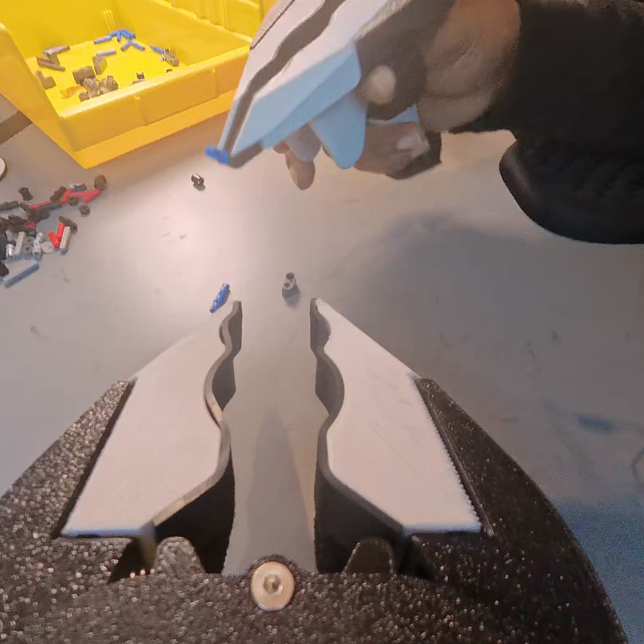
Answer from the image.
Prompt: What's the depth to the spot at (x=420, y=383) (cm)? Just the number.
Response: 9.7

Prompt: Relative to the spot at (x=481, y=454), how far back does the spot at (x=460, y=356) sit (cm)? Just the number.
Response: 15.3

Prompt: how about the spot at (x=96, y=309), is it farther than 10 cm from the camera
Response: Yes

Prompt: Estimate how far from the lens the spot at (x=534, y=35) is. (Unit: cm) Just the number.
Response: 23.7

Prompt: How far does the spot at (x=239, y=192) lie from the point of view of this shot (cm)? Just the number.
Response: 31.4

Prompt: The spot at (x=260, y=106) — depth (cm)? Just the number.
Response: 16.4

